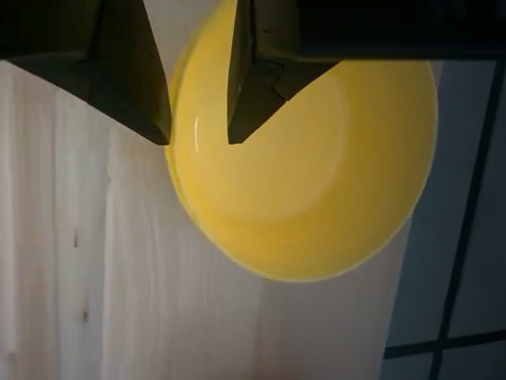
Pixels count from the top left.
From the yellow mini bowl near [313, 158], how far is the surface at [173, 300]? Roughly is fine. Roughly 0.11 meters in a straight line.
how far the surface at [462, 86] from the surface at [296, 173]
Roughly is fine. approx 1.72 meters
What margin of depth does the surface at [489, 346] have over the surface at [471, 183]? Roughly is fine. Depth difference is 0.33 meters.
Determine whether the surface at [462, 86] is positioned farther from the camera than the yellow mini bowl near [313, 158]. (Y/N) Y
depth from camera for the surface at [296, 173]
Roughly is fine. It's about 0.17 meters away.
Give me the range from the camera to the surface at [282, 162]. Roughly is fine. It's roughly 0.17 meters from the lens.
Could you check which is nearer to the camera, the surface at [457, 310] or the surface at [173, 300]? Going with the surface at [173, 300].
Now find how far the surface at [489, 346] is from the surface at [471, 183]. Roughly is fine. About 1.03 meters.
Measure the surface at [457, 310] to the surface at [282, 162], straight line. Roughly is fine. About 2.11 meters, straight-line.
